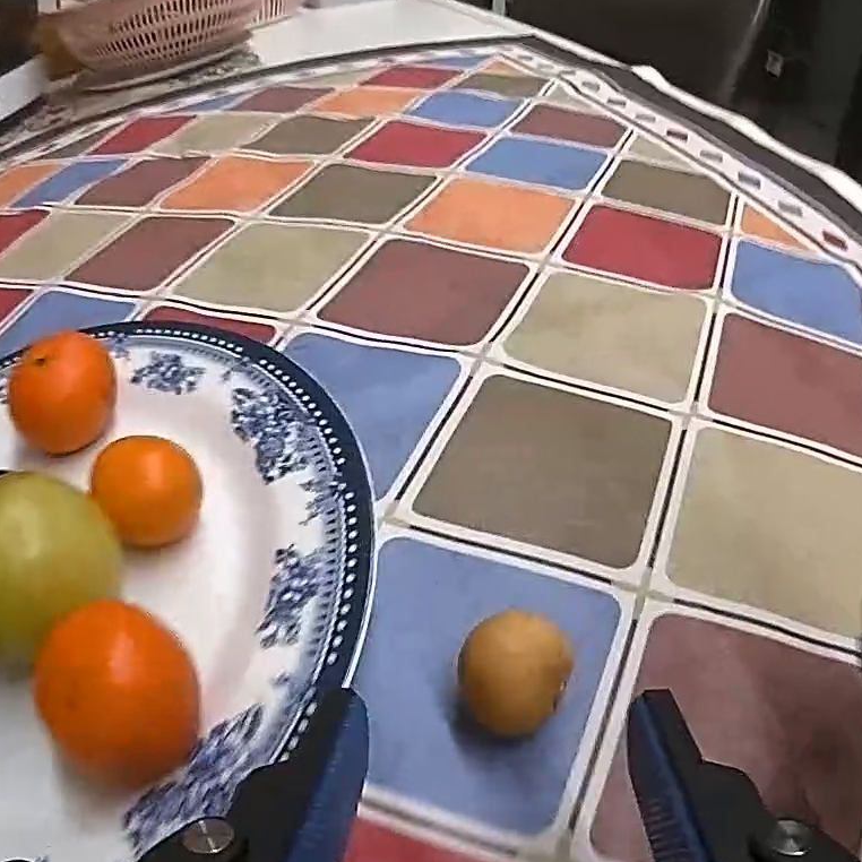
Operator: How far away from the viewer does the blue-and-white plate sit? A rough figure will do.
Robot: Approximately 17cm.
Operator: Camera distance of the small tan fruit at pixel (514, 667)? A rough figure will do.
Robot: Approximately 15cm.
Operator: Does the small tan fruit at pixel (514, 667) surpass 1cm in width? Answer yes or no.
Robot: Yes.
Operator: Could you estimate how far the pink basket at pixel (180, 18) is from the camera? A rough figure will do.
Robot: Approximately 45cm.
